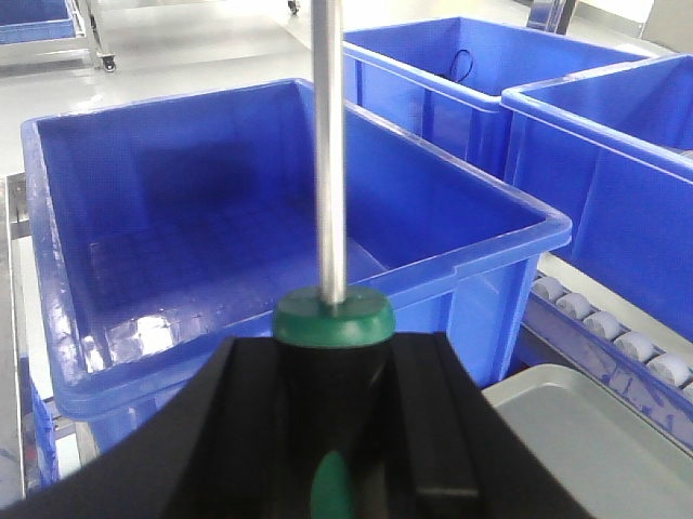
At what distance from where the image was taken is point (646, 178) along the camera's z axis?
504mm

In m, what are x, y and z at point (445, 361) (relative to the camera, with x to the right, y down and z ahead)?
(0.021, 0.024, 0.101)

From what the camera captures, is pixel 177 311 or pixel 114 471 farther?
pixel 177 311

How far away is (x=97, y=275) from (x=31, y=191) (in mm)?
196

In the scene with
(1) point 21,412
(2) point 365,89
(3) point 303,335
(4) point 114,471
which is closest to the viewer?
(4) point 114,471

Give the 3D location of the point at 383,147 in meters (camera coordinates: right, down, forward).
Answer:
(0.051, -0.095, 0.573)

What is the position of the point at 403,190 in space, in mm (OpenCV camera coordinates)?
(70, -47, 557)

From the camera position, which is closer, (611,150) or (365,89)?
(611,150)

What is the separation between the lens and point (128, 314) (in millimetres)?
569

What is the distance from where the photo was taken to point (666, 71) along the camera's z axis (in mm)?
751

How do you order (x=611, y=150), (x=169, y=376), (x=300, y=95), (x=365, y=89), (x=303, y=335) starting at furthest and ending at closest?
(x=365, y=89), (x=300, y=95), (x=611, y=150), (x=169, y=376), (x=303, y=335)

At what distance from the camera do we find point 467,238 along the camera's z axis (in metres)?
0.483

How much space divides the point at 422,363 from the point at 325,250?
0.095ft

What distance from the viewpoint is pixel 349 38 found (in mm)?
984

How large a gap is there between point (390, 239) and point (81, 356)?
0.385 meters

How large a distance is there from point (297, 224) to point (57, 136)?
303 mm

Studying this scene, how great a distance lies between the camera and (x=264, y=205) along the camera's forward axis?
2.500 ft

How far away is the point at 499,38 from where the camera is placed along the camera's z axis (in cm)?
105.2

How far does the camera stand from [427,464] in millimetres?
73

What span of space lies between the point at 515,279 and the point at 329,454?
0.332 m

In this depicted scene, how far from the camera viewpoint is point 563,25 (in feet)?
3.226

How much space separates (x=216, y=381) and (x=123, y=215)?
657 mm
